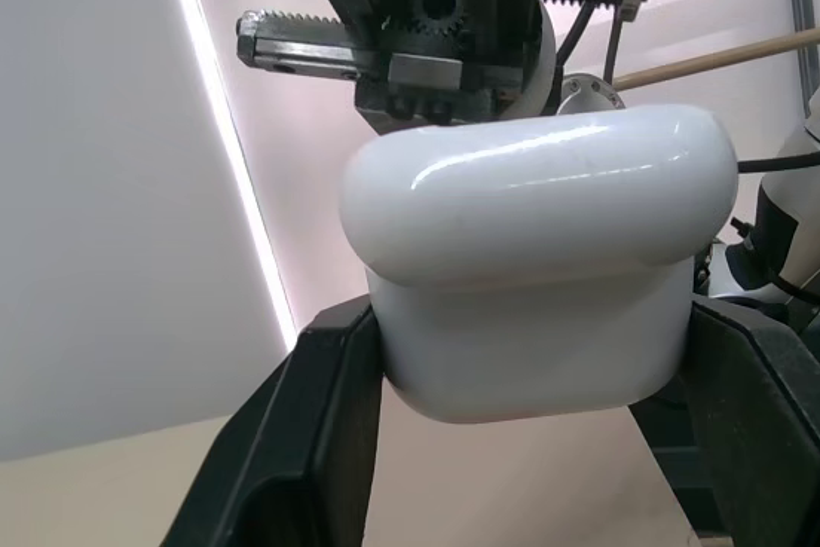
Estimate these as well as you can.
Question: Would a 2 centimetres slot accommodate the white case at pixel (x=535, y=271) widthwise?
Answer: Nope

